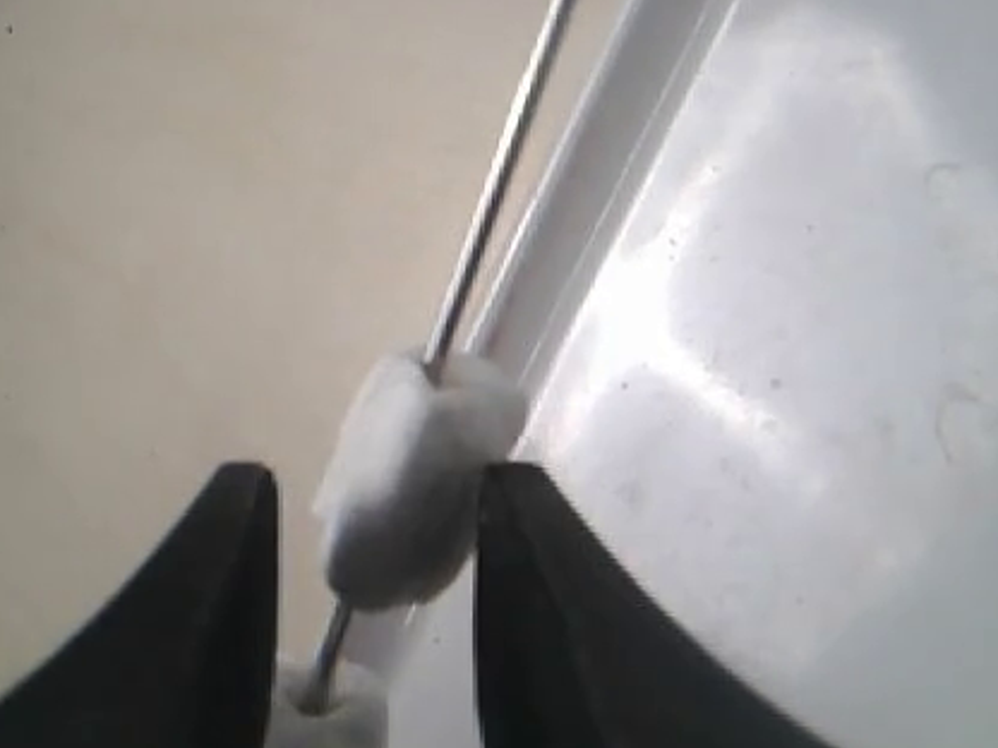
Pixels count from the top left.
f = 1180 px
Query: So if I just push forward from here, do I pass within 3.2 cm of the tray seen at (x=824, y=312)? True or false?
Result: False.
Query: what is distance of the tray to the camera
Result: About 20.0 cm.
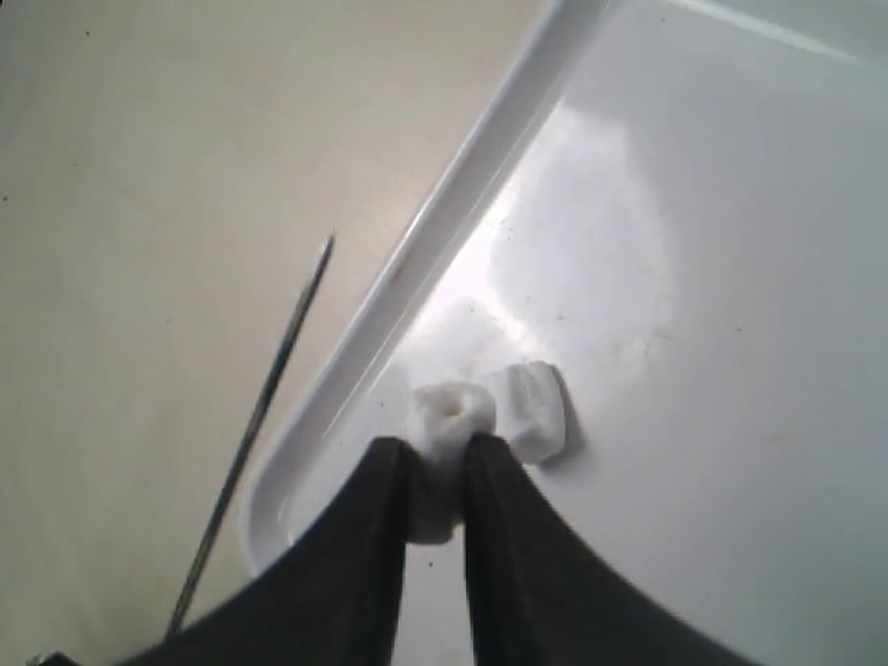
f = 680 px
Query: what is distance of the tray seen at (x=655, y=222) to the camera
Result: About 19.0 cm.
